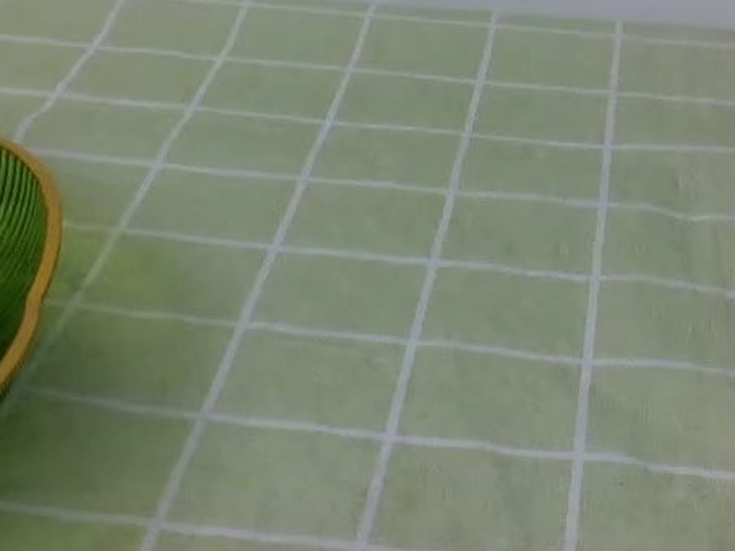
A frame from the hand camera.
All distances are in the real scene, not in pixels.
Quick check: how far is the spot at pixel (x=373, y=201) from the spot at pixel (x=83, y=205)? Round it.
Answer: 4 inches
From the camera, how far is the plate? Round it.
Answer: 16 inches
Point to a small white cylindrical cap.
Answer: Small white cylindrical cap not visible
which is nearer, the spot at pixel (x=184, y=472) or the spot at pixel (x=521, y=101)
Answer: The spot at pixel (x=184, y=472)
